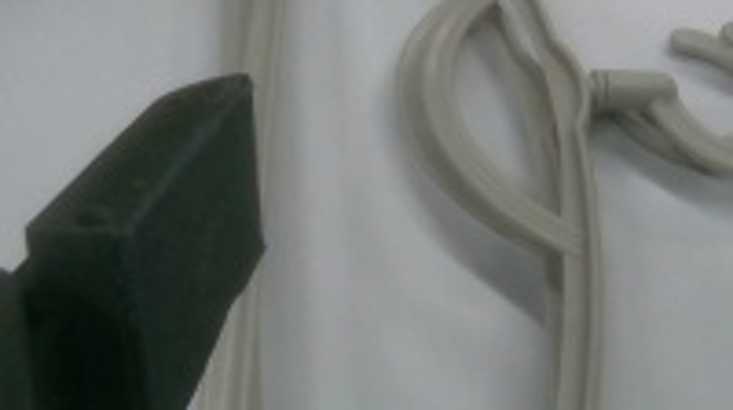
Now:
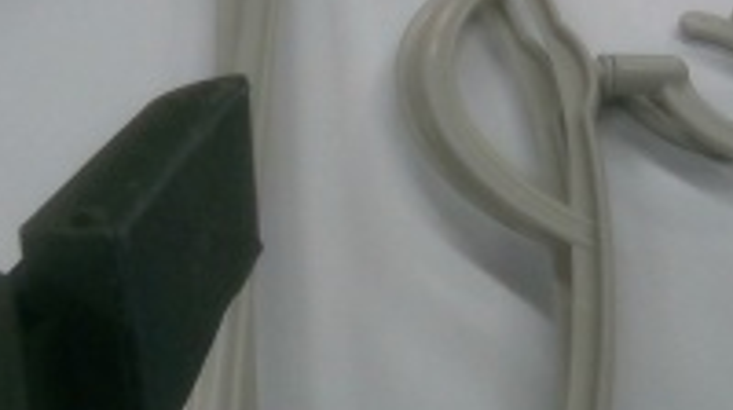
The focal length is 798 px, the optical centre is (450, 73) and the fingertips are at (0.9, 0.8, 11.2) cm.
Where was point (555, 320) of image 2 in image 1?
[546, 325]
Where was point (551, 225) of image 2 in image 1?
[543, 234]
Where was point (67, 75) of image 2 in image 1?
[74, 81]
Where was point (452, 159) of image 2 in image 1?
[449, 169]
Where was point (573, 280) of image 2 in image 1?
[563, 287]
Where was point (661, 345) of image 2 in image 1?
[648, 351]
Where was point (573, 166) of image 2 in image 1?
[565, 178]
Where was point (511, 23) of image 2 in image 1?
[507, 38]
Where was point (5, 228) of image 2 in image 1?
[11, 229]
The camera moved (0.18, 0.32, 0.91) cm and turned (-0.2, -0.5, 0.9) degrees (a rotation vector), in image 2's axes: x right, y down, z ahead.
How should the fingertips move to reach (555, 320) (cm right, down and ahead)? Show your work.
In image 1: (546, 325)
Lens distortion: small
Without the rotation = (546, 325) rotated by (0.2, 0.5, -0.9) degrees = (557, 321)
Shift in x = 557 − 555 = 2 px, too small to triangulate
Estimated depth ≈ 20.5 cm
Right of the camera = (x − centre x) × depth ÷ focal length = (555 − 450) × 20.5 ÷ 798 = 2.7 cm
Down from the camera = (y − centre y) × depth ÷ focal length = (320 − 73) × 20.5 ÷ 798 = 6.3 cm
Offset = (right, down, depth) − fingertips = (2.7, 6.3, 20.5) − (0.9, 0.8, 11.2) = (1.8, 5.5, 9.3) cm
Between the fingers? no
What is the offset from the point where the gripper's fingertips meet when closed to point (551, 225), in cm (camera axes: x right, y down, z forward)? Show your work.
In image 1: (543, 234)
Lens distortion: small
Without the rotation = (543, 234) rotated by (0.2, 0.5, -0.9) degrees = (552, 230)
Shift in y = 230 − 225 = 5 px, too small to triangulate
Estimated depth ≈ 21.5 cm
Right of the camera = (x − centre x) × depth ÷ focal length = (551 − 450) × 21.5 ÷ 798 = 2.7 cm
Down from the camera = (y − centre y) × depth ÷ focal length = (225 − 73) × 21.5 ÷ 798 = 4.1 cm
Offset = (right, down, depth) − fingertips = (2.7, 4.1, 21.5) − (0.9, 0.8, 11.2) = (1.8, 3.3, 10.3) cm
Between the fingers? no
